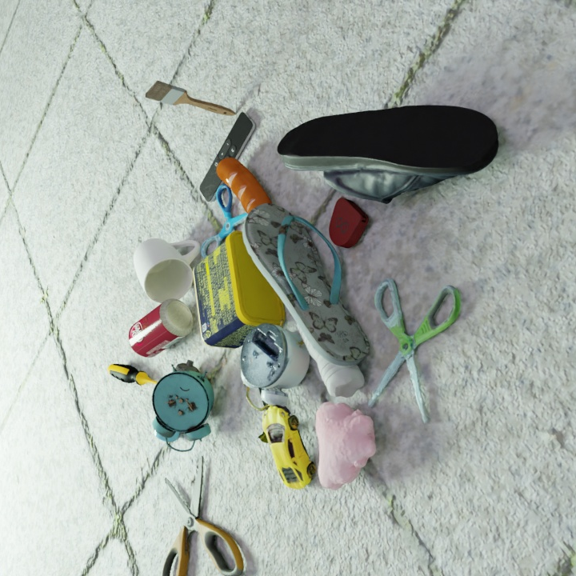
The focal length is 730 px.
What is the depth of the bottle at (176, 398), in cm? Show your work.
Opposite edges: (189, 360), (189, 440)
Actual size ≈ 12.3 cm
Apparent size = 440 - 360 = 80 px
Depth = focal length · actual size / apparent size = 730 · 12.3 / 80 = 112.2 cm
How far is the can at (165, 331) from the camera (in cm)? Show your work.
Opposite edges: (131, 347), (190, 309)
Actual size ≈ 11.1 cm
Apparent size = √((190 - 131)² + (347 - 309)²) = 70 px
Depth = focal length · actual size / apparent size = 730 · 11.1 / 70 = 115.8 cm
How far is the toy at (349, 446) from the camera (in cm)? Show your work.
Opposite edges: (338, 403), (338, 488)
Actual size ≈ 9.7 cm
Apparent size = 488 - 403 = 85 px
Depth = focal length · actual size / apparent size = 730 · 9.7 / 85 = 83.3 cm
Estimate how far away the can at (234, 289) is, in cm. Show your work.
Opposite edges: (229, 234), (282, 325)
Actual size ≈ 14.7 cm
Apparent size = √((282 - 229)² + (325 - 234)²) = 105 px
Depth = focal length · actual size / apparent size = 730 · 14.7 / 105 = 102.2 cm
